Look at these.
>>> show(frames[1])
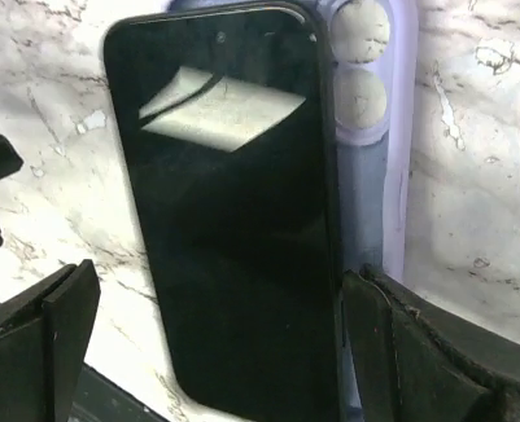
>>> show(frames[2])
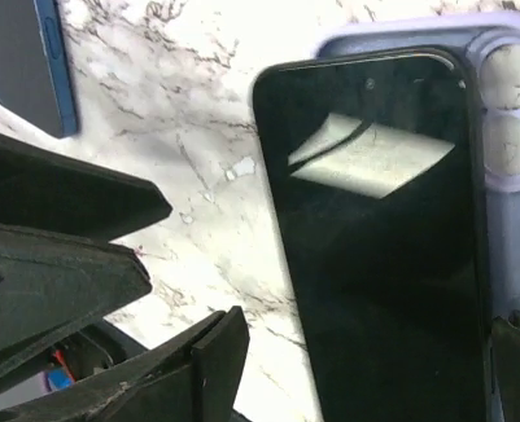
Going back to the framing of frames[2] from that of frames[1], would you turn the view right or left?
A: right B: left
B
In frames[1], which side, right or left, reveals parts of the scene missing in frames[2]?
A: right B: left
A
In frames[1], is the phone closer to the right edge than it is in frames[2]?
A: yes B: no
B
